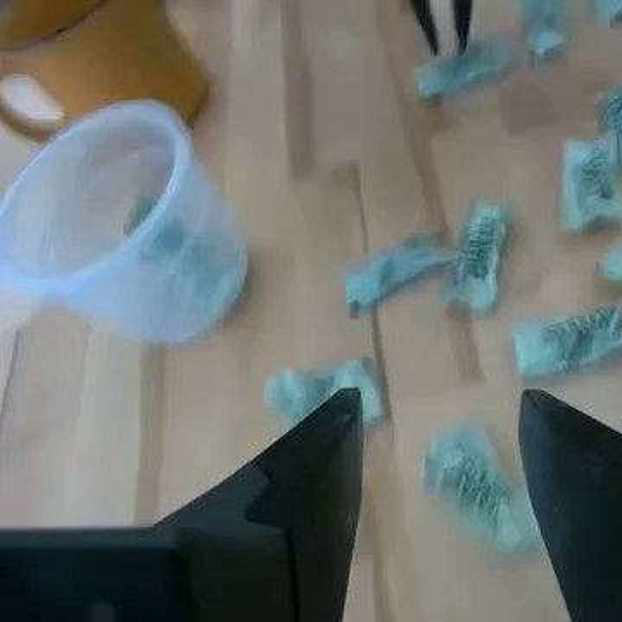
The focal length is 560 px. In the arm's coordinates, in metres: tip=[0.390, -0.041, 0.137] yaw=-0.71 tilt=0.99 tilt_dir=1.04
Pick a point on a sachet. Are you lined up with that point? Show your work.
Sachet: at (472, 489)
Going straight down, the gripper lands at: (511, 551)
Error right in the picture ≈ -0.012 m
Error up in the picture ≈ 0.024 m
Picture right, in the arm's axes = (cos(yaw), sin(yaw)) = (cos(-0.71), sin(-0.71)) = (0.758, -0.652)
Picture up, in the arm's axes = (-sin(yaw), cos(yaw)) = (0.652, 0.758)
Move = error right * picture right + error up * picture up = -0.012 * (0.758, -0.652) + 0.024 * (0.652, 0.758) = (0.007, 0.026) m
Target = tip + move = (0.390, -0.041) + (0.007, 0.026) = (0.397, -0.015) m
Distance to move = sqrt(0.007^2 + 0.026^2) = 0.027 m
Lined up (within 0.02 m)? 0.027 >= 0.02, so no
